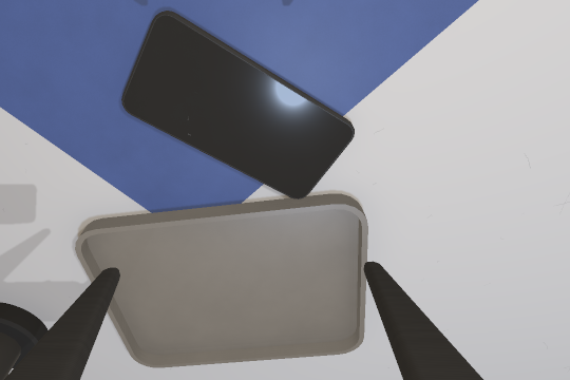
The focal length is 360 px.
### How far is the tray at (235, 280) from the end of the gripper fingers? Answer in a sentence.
The distance separating the tray from the fingertips is 0.254m.

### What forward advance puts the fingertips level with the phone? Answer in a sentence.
For the fingertips to be even with the phone, the arm must advance 0.168m.

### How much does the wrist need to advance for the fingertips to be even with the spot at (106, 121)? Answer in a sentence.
To be level with the spot at (106, 121), the gripper must still advance 0.179m.

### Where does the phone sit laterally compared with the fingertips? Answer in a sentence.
Relative to the jaws, the side-to-side position of the phone is 0.009m left.

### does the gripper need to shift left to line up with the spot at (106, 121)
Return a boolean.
True

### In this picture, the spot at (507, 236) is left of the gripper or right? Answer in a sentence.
Horizontally, the spot at (507, 236) is offset from the gripper to the right.

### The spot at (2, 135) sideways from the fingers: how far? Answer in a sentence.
The sideways correction needed to align the end effector with the spot at (2, 135) is 0.187m left.

